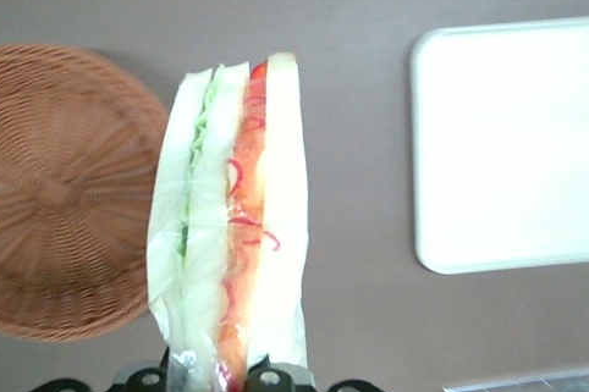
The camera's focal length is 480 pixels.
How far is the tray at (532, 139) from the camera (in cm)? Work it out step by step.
True size ≈ 26.7 cm
Opposite edges: (527, 23), (535, 265)
Apparent size = √((535 - 527)² + (265 - 23)²) = 242 px
Depth = focal length × true size / apparent size = 480 × 26.7 / 242 = 53.0 cm
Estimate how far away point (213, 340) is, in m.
0.123
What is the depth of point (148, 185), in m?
0.496
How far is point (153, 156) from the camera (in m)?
0.488
